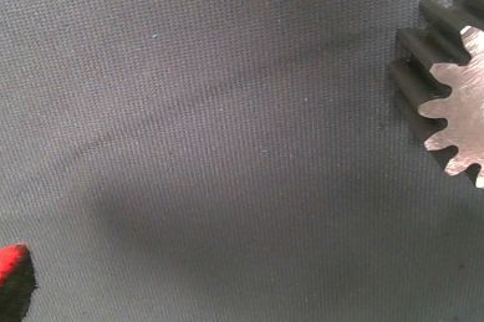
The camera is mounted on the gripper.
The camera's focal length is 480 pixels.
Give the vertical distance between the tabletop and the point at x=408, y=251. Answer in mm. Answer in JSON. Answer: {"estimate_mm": 0}
